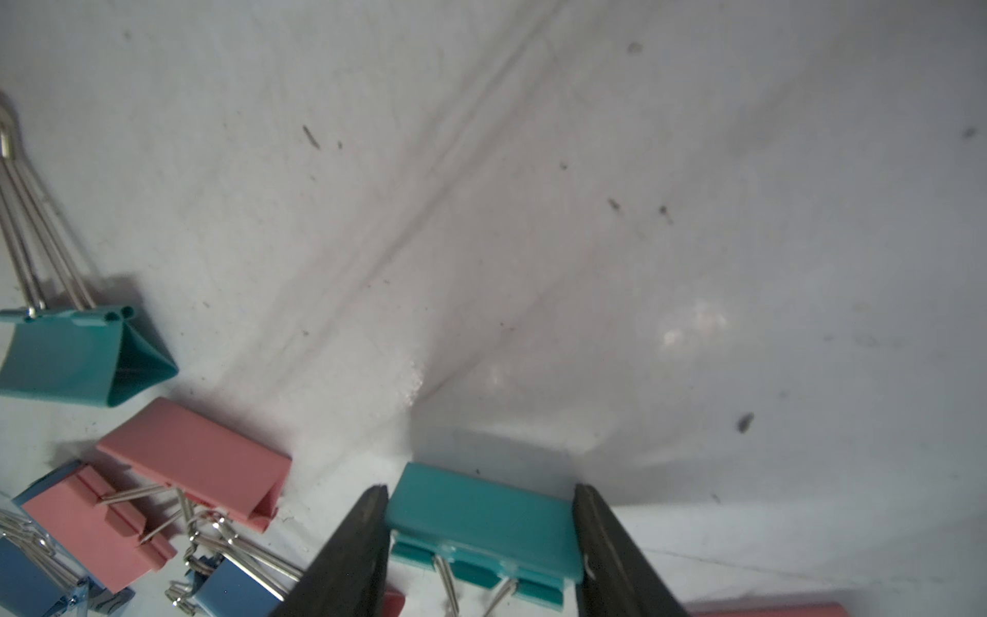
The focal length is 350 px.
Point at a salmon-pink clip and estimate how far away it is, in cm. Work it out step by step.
Location: (176, 446)
Opposite edges: (124, 423), (278, 497)
Size in the image = √((278 - 124)² + (497 - 423)²) = 171 px
Physical size ≈ 5.1 cm
Distance from the camera = focal length × physical size / size in the image = 350 × 5.1 / 171 = 10.4 cm
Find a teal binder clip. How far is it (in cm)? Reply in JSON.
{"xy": [80, 356], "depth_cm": 9.6}
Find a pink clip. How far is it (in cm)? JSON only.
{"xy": [97, 532], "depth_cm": 13.9}
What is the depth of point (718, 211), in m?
0.060
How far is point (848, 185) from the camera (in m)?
0.055
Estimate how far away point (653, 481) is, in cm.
8.4
